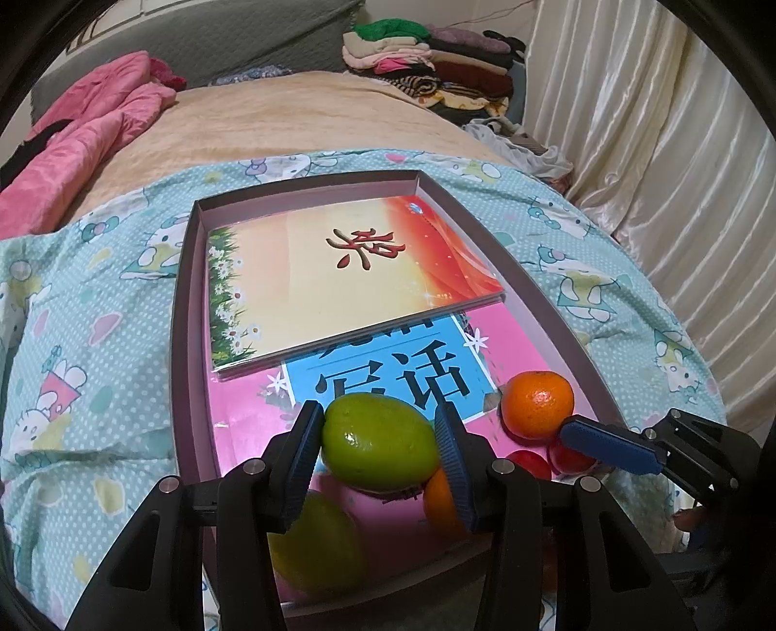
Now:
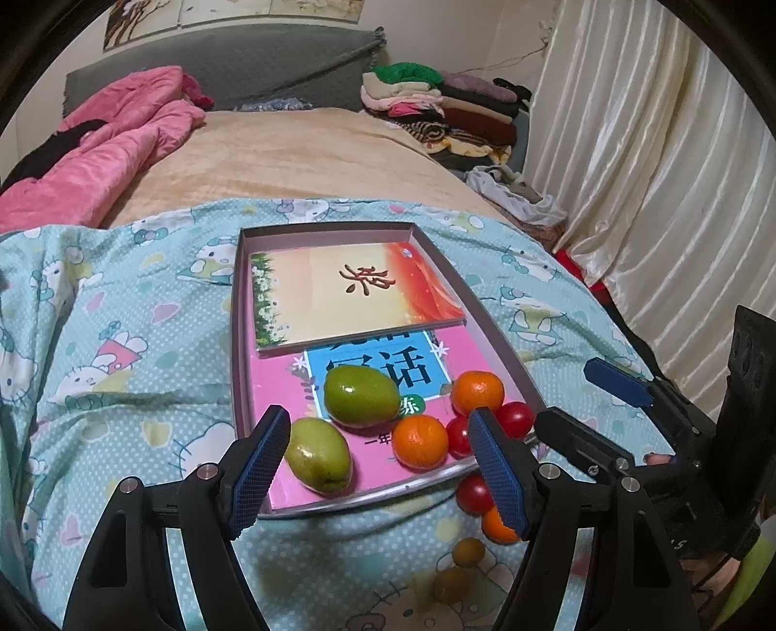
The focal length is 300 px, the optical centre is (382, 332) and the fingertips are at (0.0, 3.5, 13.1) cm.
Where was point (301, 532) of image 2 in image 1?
out of view
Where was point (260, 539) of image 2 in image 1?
out of view
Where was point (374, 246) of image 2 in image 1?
[371, 203]
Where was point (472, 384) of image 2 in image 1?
[532, 391]
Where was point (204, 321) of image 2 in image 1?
[150, 333]
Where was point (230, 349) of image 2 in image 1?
[172, 374]
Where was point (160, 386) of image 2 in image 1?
[95, 440]
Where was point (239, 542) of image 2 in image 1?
out of view
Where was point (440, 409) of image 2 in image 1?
[488, 434]
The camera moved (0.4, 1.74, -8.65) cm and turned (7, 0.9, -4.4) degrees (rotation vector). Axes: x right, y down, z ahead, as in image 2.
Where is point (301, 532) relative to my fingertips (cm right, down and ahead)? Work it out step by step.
In image 1: out of view, so can't triangulate
Estimated depth ≈ 13.6 cm
Right of the camera ≈ -4.5 cm
Down from the camera ≈ 11.1 cm
From the fingertips = (right, down, depth) - fingertips = (-4.5, 11.1, 13.6) - (0.0, 3.5, 13.1) = (-4.5, 7.6, 0.5) cm
If I closed now, would that point be between the fingertips? no
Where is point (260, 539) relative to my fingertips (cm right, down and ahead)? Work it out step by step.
In image 1: out of view, so can't triangulate
Estimated depth ≈ 12.5 cm
Right of the camera ≈ -6.6 cm
Down from the camera ≈ 11.3 cm
From the fingertips = (right, down, depth) - fingertips = (-6.6, 11.3, 12.5) - (0.0, 3.5, 13.1) = (-6.6, 7.8, -0.6) cm
If I closed now, would that point be between the fingertips? no
